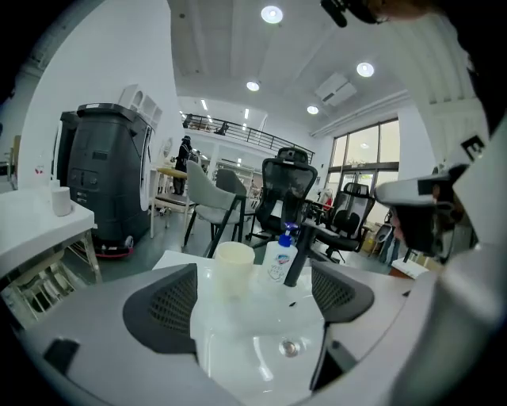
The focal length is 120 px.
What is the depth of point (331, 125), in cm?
425.6
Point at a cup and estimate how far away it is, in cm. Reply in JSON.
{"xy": [233, 268], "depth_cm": 19.4}
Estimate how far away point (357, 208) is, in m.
1.214
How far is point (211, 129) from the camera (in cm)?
534.4
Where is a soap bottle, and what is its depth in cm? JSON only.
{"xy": [280, 254], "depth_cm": 25.8}
